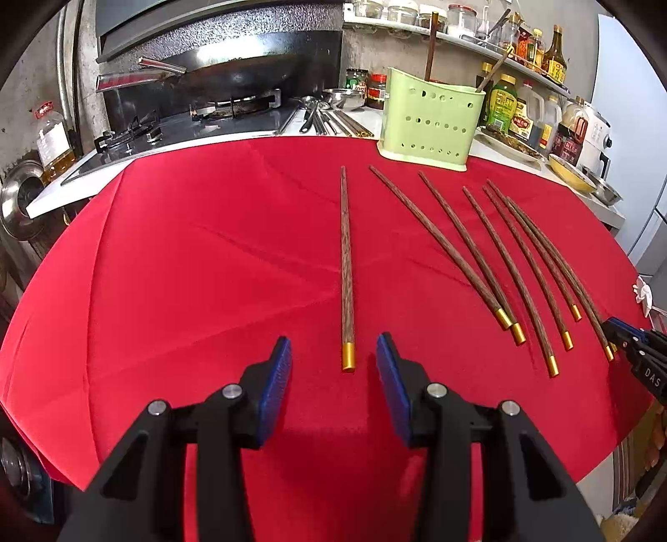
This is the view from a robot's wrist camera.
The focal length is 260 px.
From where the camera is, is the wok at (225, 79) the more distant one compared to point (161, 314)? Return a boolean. true
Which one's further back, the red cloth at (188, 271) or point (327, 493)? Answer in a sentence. Checking the red cloth at (188, 271) against point (327, 493), the farther from the camera turns out to be the red cloth at (188, 271).
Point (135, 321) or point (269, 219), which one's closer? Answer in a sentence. In the depth comparison of point (269, 219) and point (135, 321), the closer one is point (135, 321).
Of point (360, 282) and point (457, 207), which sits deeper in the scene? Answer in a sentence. For point (360, 282) versus point (457, 207), the deeper object is point (457, 207).
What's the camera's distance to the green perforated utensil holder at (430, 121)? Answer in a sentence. By my estimate, the green perforated utensil holder at (430, 121) is 28.5 cm from the camera.
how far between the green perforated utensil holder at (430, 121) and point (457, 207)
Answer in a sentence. As the crow flies, the green perforated utensil holder at (430, 121) to point (457, 207) is 13.8 cm.
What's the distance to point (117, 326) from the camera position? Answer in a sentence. The distance between the lens and point (117, 326) is 14.0 cm.
